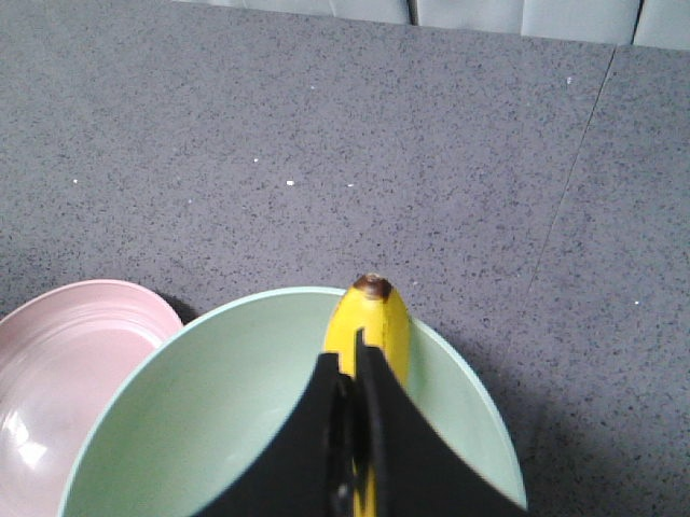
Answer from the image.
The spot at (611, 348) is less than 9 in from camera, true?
no
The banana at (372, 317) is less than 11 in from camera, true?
yes
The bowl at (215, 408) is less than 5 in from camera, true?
no
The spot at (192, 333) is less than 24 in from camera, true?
yes
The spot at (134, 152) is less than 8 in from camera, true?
no
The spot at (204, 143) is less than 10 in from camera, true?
no
